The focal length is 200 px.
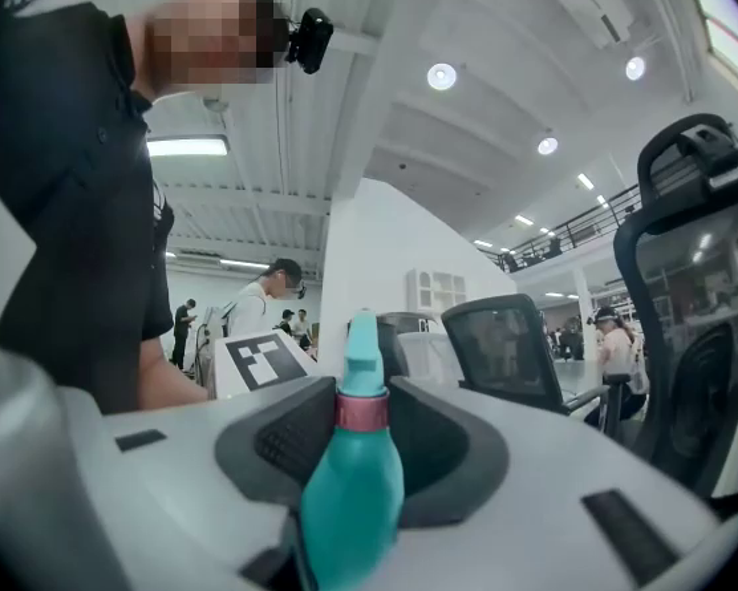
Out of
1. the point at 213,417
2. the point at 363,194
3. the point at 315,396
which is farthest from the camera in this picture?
the point at 363,194

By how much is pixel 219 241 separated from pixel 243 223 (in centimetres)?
108.3

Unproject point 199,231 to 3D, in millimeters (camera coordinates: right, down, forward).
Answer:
(-3363, -1210, 3116)

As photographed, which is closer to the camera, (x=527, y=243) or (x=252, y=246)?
(x=252, y=246)

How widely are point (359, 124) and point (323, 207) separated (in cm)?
134.2

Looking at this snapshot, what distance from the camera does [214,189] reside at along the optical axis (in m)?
2.103

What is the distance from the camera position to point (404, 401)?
0.093 m

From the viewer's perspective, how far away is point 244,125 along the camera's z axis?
1.278 m

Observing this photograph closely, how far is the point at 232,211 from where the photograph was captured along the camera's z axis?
8.647ft

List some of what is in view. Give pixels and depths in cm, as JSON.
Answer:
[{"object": "pink collar", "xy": [361, 409], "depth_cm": 8.4}]

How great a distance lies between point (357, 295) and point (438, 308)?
123.3 centimetres

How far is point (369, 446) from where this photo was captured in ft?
0.265

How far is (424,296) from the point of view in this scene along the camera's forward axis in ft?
9.437

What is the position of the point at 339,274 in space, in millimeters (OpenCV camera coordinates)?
(-282, -200, 1868)

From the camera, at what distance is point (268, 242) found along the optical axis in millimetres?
3592

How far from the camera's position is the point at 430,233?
337.1 cm

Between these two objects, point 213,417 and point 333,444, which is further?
point 333,444

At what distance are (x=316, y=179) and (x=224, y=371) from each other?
8.129 feet
